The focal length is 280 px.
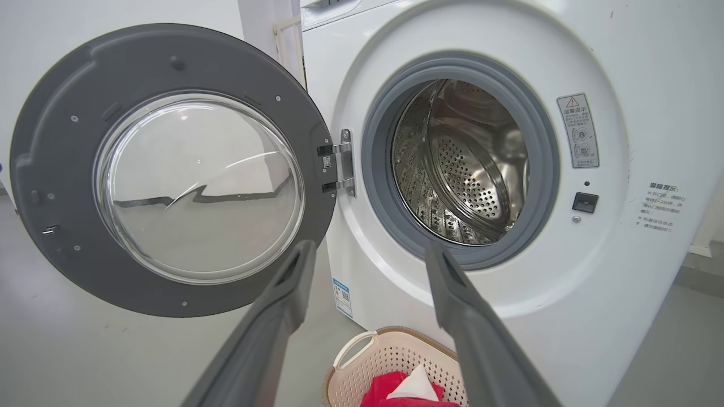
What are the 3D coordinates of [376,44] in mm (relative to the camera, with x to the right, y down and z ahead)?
(30, -249, 431)

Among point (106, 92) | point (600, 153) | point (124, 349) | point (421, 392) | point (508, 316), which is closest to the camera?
point (600, 153)

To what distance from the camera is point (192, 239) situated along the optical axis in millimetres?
422

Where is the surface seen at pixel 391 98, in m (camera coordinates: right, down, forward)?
(0.054, -0.169, 0.446)

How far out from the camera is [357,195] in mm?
586

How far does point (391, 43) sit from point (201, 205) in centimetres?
37.7

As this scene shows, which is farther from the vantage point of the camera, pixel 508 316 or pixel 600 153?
pixel 508 316

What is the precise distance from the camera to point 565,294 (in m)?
0.337

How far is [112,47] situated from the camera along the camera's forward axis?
32.7 centimetres

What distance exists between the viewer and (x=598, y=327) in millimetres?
319

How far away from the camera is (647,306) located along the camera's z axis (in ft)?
0.912

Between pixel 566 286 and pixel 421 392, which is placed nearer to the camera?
pixel 566 286

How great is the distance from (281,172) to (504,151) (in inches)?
21.35

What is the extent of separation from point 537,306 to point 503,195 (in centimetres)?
40.8

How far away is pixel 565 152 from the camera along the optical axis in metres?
0.309

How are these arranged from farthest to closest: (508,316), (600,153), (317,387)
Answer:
1. (317,387)
2. (508,316)
3. (600,153)

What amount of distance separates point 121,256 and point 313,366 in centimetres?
46.1

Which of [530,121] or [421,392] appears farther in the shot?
[421,392]

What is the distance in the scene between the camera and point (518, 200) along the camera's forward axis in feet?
2.238

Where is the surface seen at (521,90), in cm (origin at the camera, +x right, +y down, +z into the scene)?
(19.3, -13.3, 31.8)

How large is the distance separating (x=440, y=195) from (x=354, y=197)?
1.002ft

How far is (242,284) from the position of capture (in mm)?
501

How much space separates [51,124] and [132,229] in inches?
6.13
